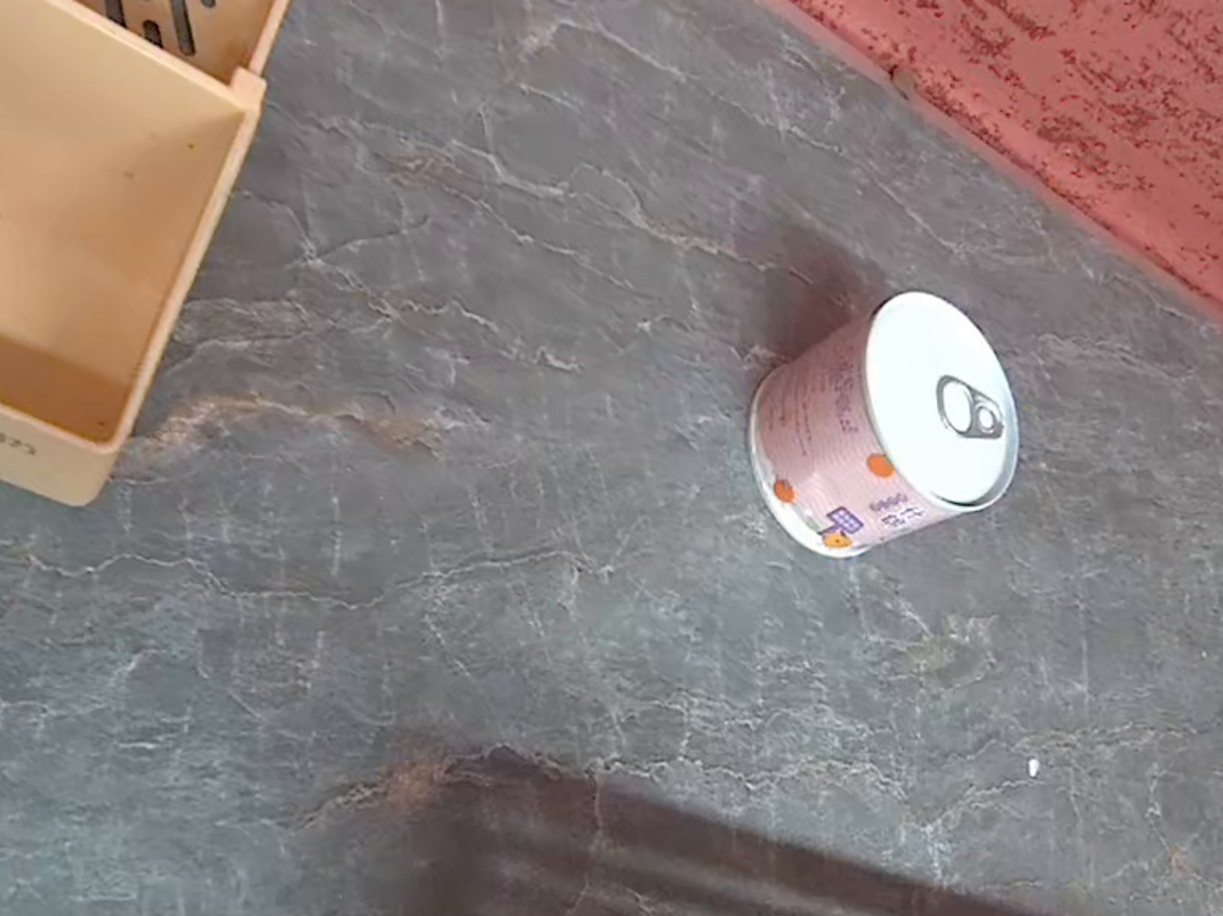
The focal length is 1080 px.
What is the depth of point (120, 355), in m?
0.279
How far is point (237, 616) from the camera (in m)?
0.292
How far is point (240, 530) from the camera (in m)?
0.298
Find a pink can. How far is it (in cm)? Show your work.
Position in the image: (880, 431)
Edge pixels: (762, 490), (1002, 370)
Size in pixels = sqrt((1002 - 762)**2 + (490 - 370)**2) = 268 px
Actual size ~ 9.6 cm
Depth = focal length * actual size / size in pixels = 1080 * 9.6 / 268 = 38.7 cm
